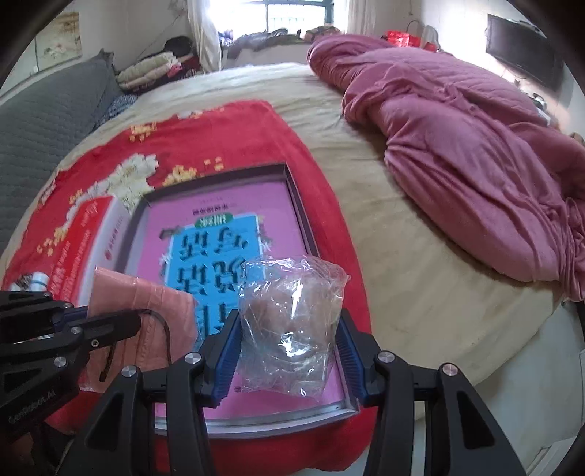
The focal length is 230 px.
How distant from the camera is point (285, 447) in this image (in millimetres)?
138

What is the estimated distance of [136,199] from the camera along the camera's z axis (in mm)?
320

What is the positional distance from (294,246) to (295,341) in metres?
0.17

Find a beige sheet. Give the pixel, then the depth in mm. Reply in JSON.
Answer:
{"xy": [384, 256], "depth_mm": 243}

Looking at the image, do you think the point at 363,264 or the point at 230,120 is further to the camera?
the point at 230,120

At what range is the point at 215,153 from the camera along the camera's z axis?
386 millimetres

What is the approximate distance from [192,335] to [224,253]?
0.362 feet

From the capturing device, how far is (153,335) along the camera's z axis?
13.2 cm

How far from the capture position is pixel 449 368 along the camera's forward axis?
61mm

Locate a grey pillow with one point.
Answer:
(48, 121)

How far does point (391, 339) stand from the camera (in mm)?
190

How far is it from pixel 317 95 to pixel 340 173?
1.693 feet

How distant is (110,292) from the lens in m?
0.10

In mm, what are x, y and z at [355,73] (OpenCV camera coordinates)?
(208, -582, 520)

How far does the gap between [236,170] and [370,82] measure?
0.43 meters

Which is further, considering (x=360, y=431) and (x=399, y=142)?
(x=399, y=142)

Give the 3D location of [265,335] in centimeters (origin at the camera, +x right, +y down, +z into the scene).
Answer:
(-1.0, 3.5, 9.3)

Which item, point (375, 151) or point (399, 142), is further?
point (375, 151)

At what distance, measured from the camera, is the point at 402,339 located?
0.622ft
